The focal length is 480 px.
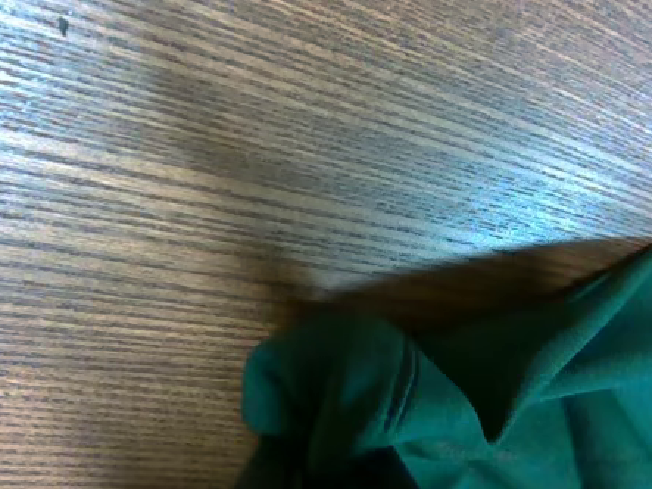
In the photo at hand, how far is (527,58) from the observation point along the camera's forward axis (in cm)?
9.7

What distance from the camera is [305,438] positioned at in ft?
0.24

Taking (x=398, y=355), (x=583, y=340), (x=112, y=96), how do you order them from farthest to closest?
(x=583, y=340)
(x=398, y=355)
(x=112, y=96)

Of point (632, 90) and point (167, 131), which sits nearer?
point (167, 131)

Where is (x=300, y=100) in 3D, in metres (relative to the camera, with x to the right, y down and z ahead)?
(-0.004, -0.026, 0.085)

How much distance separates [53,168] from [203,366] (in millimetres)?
45

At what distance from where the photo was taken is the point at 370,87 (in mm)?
88

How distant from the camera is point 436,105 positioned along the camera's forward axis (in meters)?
0.09

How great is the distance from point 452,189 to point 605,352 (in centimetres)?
6.8

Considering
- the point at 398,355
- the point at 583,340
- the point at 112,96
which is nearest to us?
the point at 112,96

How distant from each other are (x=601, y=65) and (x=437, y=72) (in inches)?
1.63

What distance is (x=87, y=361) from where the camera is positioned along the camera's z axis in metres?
0.09

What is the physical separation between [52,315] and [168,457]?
0.126ft

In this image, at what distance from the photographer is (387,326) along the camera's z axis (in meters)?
0.10

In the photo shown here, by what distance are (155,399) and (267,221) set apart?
4.1 centimetres

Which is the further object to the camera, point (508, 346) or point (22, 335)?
point (508, 346)

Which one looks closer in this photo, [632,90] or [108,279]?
[108,279]

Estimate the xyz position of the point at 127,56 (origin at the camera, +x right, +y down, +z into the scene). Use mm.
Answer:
(-31, -29, 74)

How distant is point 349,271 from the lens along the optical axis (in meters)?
0.10

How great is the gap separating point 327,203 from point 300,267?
0.01 metres

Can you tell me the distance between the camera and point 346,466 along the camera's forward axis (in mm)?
65

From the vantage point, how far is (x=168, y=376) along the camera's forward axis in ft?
0.30

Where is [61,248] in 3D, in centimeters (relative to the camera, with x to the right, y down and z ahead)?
(-4.4, 0.1, 7.9)
